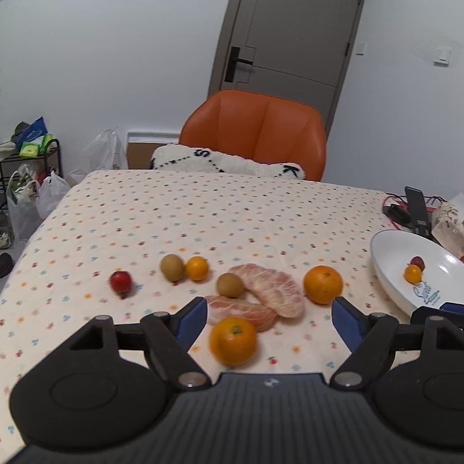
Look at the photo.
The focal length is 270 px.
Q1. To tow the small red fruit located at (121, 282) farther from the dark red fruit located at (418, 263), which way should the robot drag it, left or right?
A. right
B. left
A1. B. left

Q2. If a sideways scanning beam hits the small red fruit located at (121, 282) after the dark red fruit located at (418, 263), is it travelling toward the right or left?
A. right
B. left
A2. B. left

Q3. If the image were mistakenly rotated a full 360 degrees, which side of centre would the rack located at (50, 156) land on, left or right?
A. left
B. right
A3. A. left

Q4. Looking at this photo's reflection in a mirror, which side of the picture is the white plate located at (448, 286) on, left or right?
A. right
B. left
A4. B. left

